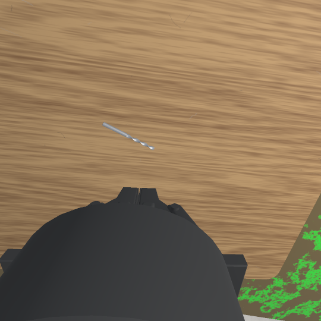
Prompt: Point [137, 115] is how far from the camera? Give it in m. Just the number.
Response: 0.216

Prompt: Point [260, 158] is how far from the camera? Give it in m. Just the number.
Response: 0.242

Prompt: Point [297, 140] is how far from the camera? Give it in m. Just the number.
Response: 0.234

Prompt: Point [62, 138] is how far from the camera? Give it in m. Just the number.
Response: 0.223

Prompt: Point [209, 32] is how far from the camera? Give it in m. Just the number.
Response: 0.186

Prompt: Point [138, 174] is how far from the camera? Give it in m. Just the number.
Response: 0.245

